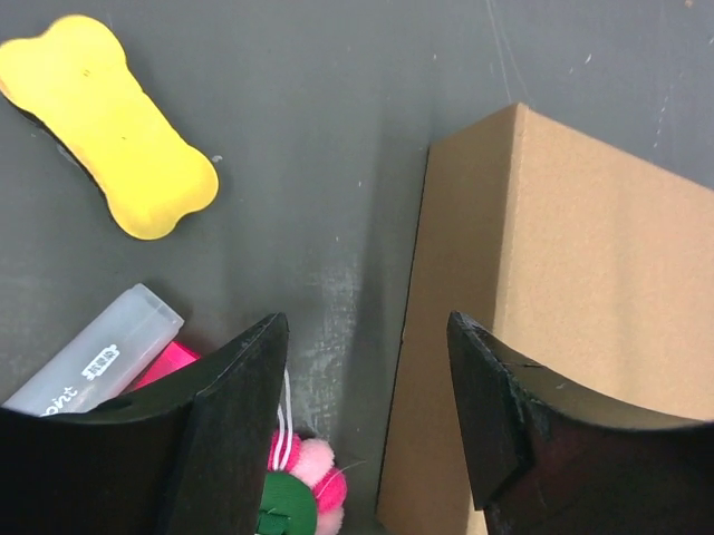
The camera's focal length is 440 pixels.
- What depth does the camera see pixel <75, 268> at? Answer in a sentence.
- The depth of pixel <75, 268> is 0.153 meters.
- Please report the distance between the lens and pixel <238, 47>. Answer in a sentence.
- From where the picture was taken, pixel <238, 47> is about 0.178 meters away.
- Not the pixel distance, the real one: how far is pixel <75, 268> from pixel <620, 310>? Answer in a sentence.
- Measured point to point, pixel <75, 268> and pixel <620, 310> are 0.213 meters apart.
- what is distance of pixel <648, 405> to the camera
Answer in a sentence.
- Pixel <648, 405> appears at a camera distance of 0.188 meters.
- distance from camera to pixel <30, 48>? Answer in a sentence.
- The range from the camera to pixel <30, 48> is 0.133 meters.
